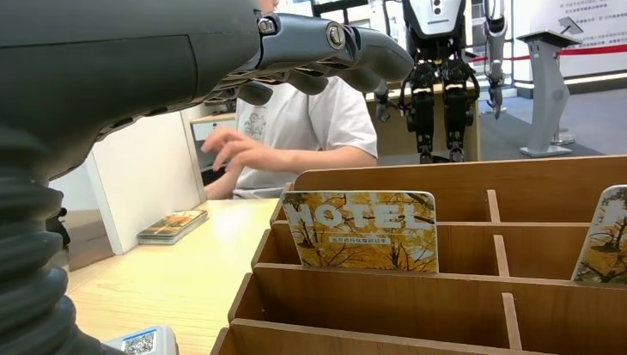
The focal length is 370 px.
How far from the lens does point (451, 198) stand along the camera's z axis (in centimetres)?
17.0

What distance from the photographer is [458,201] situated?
16.9 centimetres

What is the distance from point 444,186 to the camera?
17.0 centimetres

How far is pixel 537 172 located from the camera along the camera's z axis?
0.156m

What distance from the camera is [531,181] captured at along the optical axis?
157 mm

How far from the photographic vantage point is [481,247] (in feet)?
0.475

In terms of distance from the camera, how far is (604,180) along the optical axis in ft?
0.489

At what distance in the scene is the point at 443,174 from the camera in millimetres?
169
